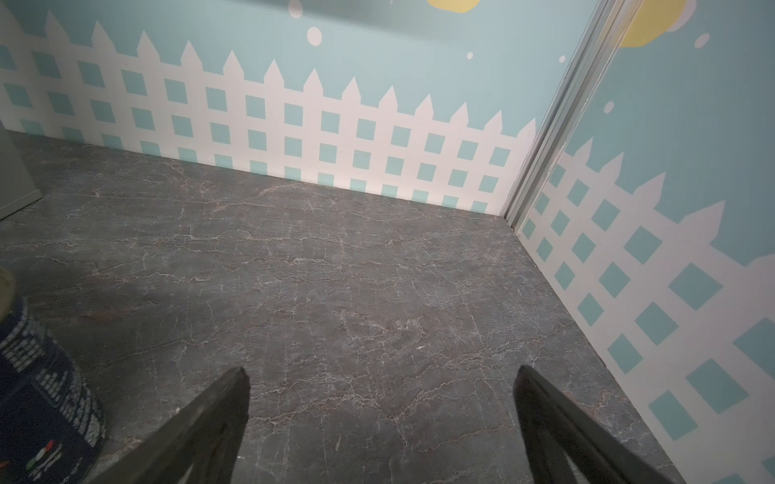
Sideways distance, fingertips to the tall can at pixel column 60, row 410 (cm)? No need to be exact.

15 cm to the left.

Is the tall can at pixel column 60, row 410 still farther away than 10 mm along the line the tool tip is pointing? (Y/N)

Y.

